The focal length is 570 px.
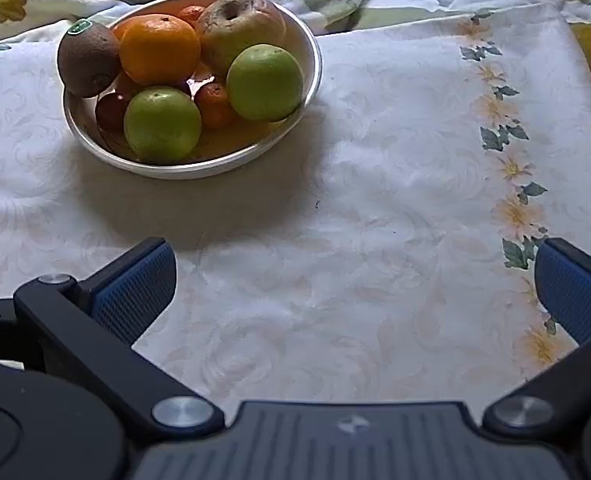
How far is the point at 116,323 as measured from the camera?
4.30 inches

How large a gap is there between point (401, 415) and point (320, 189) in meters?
0.330

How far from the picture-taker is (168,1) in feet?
1.499

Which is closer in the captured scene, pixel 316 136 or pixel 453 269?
pixel 453 269

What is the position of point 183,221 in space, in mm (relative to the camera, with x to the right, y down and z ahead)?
(-74, -11, 379)

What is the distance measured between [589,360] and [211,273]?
30.4cm

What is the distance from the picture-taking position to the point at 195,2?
1.519 feet

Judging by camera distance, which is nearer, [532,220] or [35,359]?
[35,359]

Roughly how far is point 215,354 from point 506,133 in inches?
10.11

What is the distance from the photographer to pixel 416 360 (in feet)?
1.058

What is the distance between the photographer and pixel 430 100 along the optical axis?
0.425m

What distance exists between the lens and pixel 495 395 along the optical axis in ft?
1.007

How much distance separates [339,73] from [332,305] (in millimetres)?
199

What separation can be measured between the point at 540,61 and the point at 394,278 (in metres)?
0.235

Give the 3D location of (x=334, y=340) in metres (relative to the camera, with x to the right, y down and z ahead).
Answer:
(0.022, 0.059, 0.333)

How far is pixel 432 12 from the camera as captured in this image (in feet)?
2.528

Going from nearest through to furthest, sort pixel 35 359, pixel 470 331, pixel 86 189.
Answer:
pixel 35 359
pixel 470 331
pixel 86 189

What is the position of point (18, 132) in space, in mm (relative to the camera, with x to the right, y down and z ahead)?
(-227, -76, 429)

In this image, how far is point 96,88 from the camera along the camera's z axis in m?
0.388

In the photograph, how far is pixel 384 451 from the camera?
0.187 ft

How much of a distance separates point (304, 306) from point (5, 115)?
301 mm

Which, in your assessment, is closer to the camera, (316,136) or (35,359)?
(35,359)

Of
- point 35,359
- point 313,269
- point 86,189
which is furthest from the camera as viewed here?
point 86,189
